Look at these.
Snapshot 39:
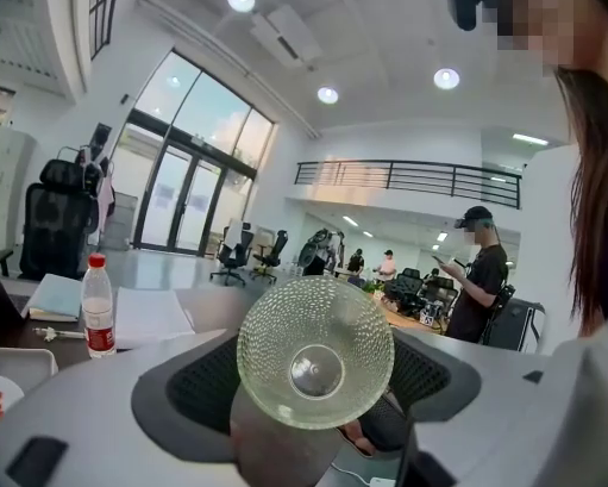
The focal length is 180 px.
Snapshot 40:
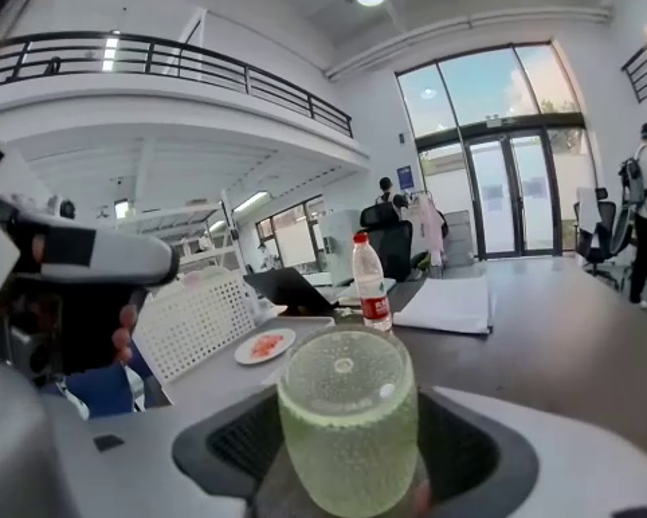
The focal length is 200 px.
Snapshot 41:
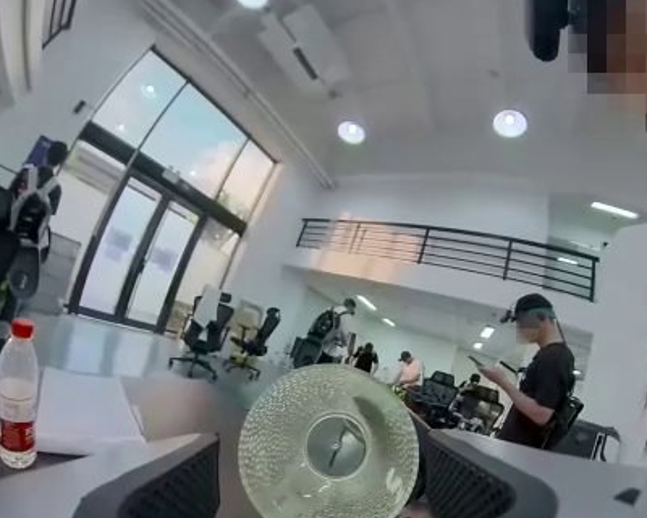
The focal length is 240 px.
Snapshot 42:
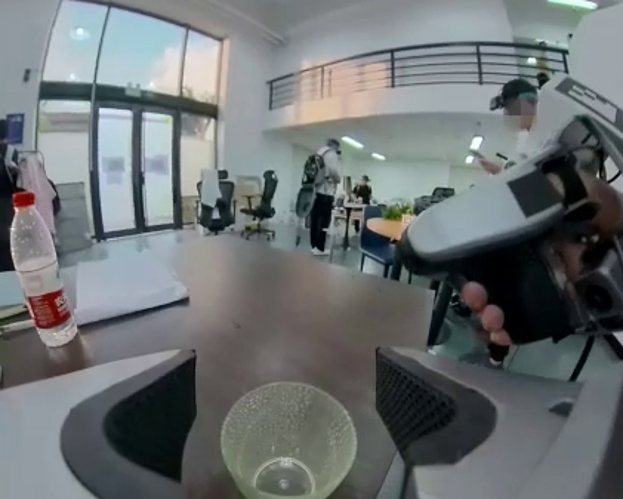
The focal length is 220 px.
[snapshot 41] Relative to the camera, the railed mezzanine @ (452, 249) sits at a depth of 4.08 metres.
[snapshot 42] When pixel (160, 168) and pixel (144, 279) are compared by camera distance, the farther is pixel (160, 168).
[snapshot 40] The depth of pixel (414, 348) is 0.33 metres.
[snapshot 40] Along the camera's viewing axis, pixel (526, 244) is 2.64 metres out.
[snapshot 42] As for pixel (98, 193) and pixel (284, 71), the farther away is pixel (284, 71).
